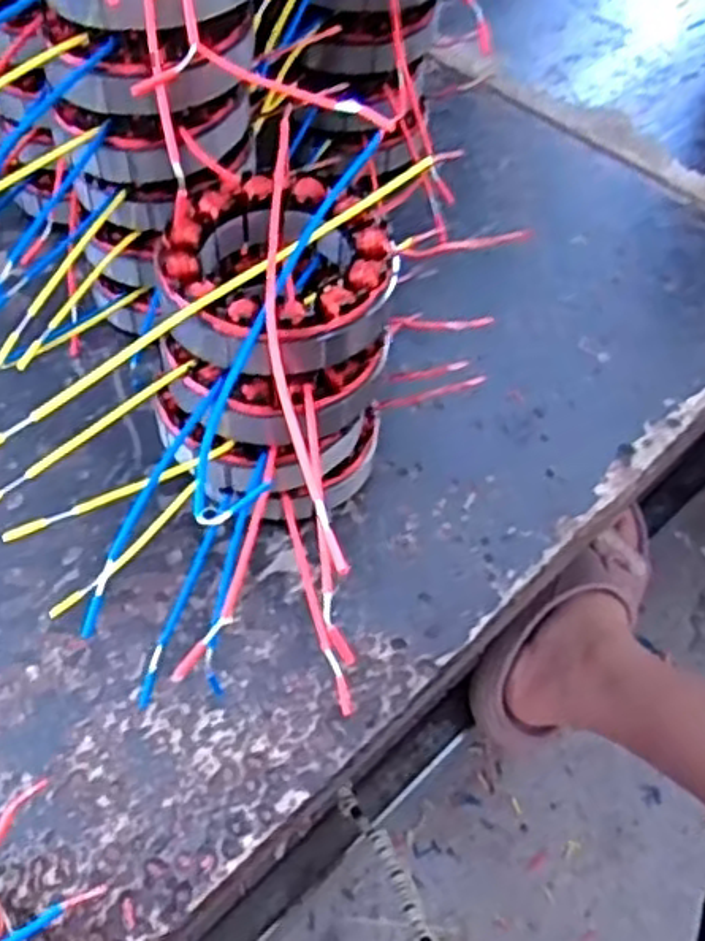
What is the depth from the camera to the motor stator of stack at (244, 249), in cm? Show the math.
Edges: (155, 272), (397, 272)
Actual size across the line of sight ~ 9.0 cm
Size in the image = 397 - 155 = 242 px
Focal length ~ 920 px
Depth = focal length * actual size / size in the image = 920 * 9.0 / 242 = 34.2 cm
